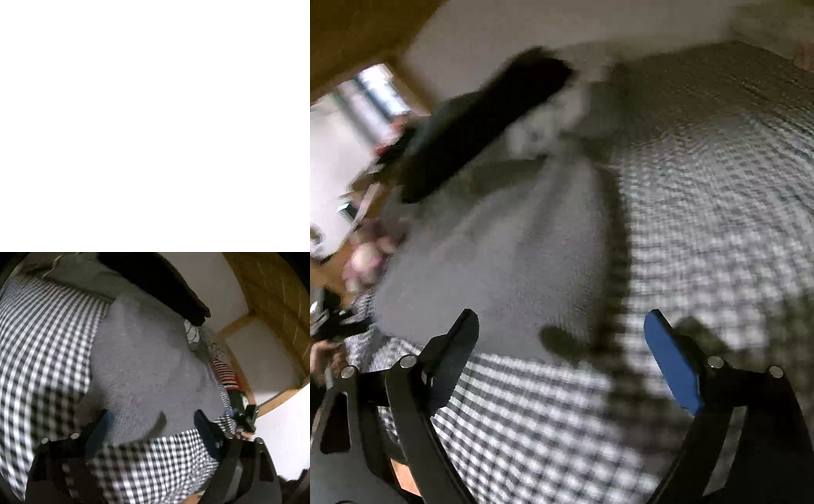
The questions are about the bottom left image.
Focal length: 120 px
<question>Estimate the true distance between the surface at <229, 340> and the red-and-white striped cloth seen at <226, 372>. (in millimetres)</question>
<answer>671</answer>
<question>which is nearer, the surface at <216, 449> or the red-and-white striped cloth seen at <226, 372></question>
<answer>surface at <216, 449></answer>
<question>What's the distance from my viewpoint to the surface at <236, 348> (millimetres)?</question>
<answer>1118</answer>
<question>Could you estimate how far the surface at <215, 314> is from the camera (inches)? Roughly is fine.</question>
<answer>42</answer>
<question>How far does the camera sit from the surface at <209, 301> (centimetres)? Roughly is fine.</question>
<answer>92</answer>
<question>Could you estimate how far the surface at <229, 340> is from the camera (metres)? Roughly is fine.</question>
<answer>1.20</answer>
